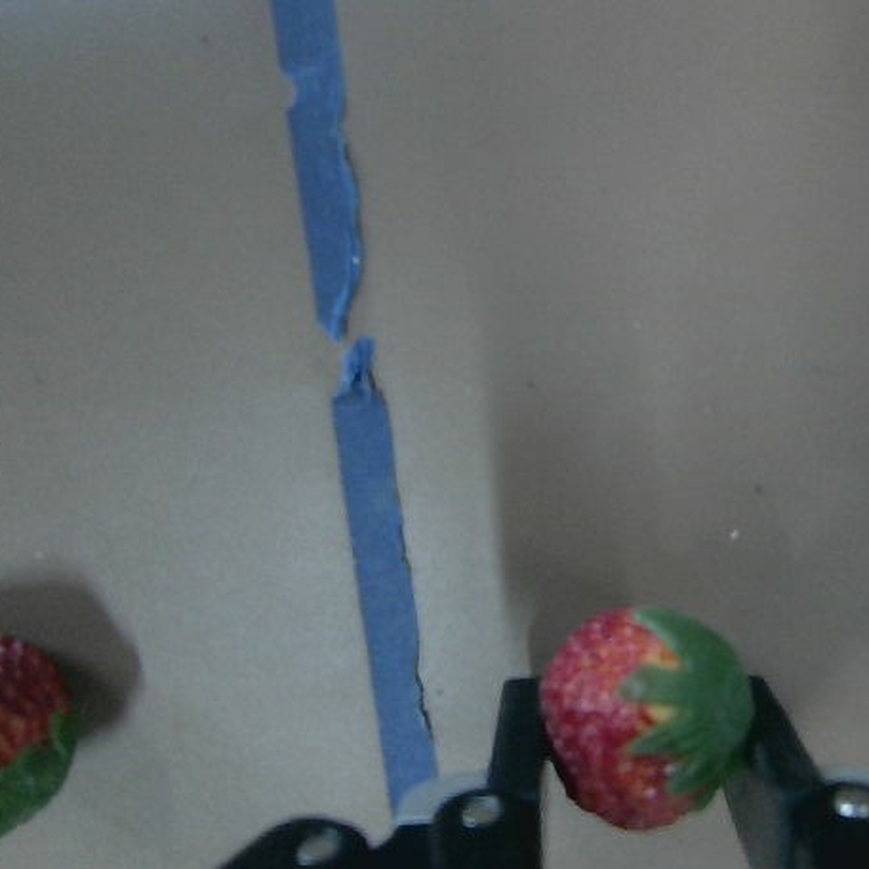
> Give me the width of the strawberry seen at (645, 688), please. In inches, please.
1.3
